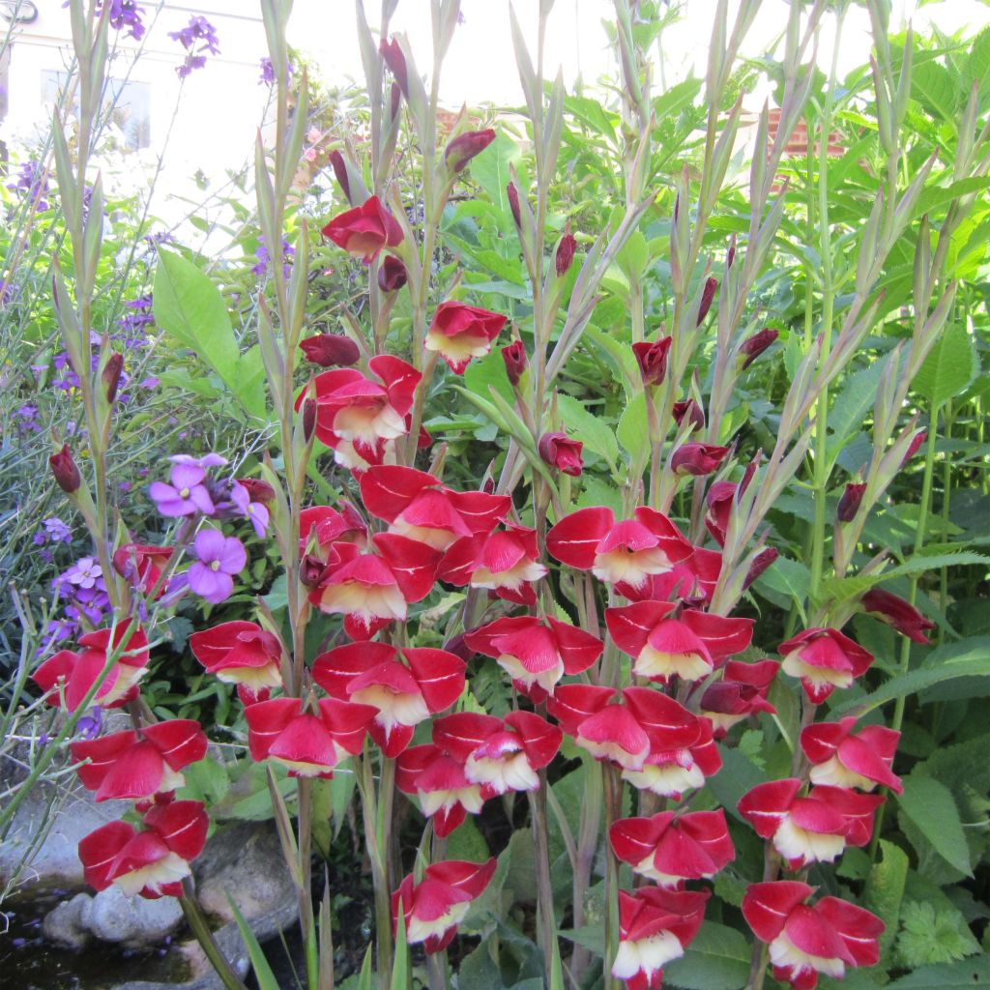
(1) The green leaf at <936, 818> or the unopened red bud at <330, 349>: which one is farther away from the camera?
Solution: The green leaf.
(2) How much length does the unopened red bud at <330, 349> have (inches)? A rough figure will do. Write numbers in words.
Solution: One inch.
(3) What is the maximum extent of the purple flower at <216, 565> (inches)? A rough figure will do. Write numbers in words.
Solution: One inch.
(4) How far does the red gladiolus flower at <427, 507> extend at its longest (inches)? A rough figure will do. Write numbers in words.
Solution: Two inches.
